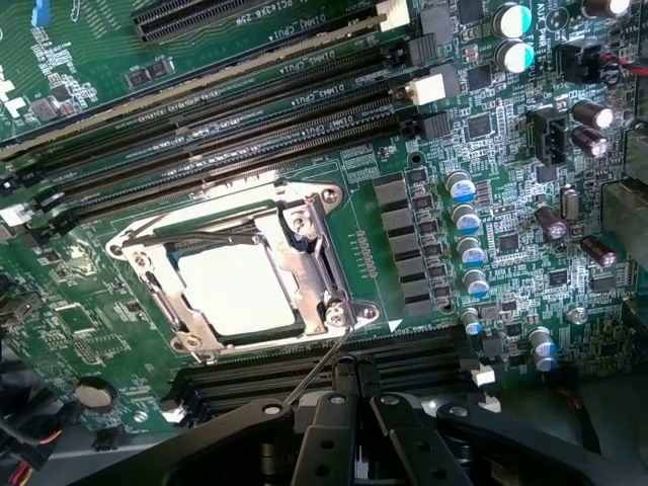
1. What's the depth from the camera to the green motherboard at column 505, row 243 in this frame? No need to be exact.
Around 15 cm.
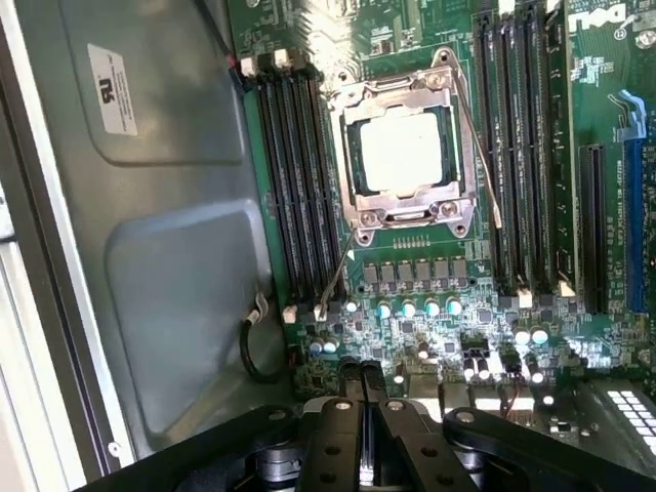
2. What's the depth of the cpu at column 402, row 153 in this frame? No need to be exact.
Around 22 cm.
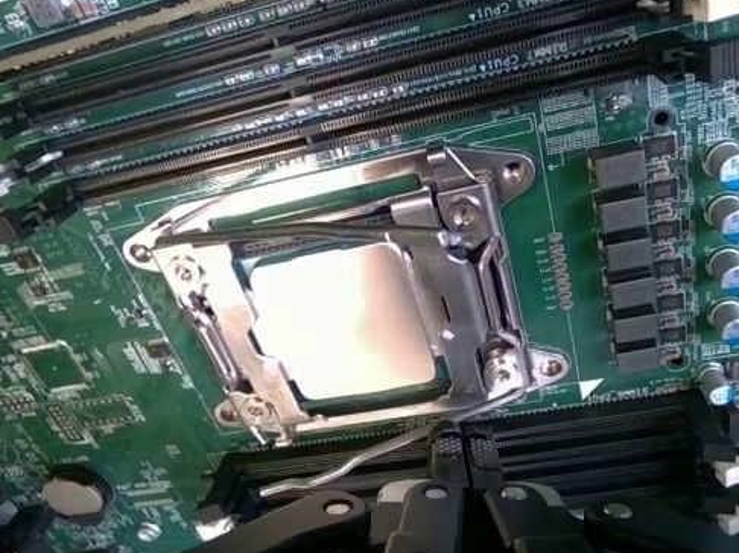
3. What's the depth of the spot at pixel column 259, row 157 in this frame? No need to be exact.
Around 14 cm.
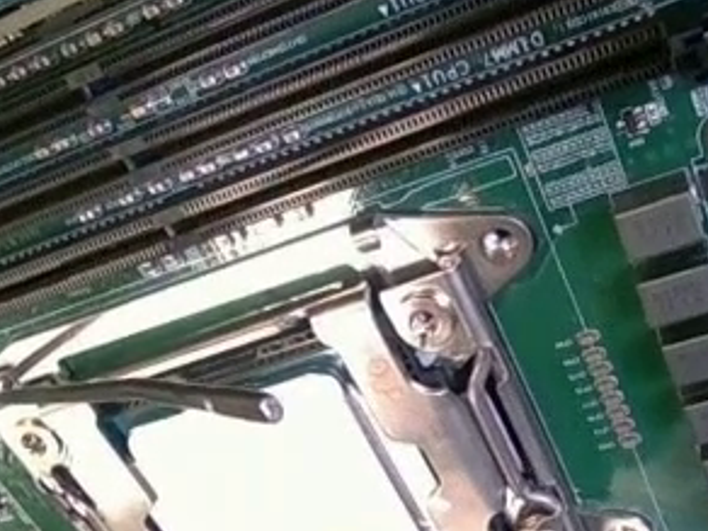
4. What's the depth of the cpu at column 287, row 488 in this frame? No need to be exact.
Around 15 cm.
